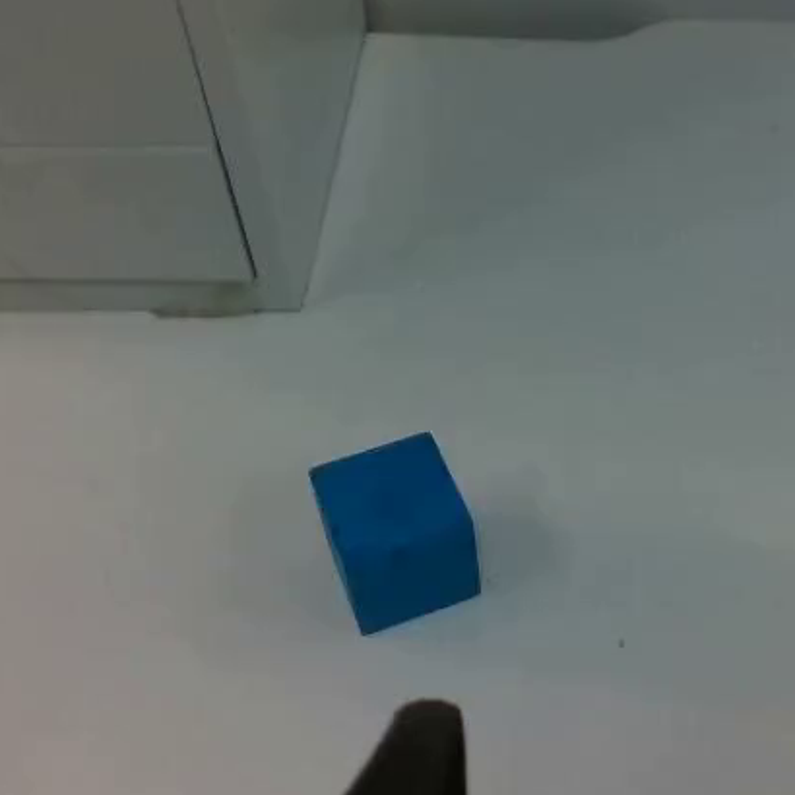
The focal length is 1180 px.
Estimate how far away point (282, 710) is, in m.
0.44
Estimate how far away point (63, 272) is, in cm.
55.7
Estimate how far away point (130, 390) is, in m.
0.55
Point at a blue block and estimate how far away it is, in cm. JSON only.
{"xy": [396, 532], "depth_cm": 42.2}
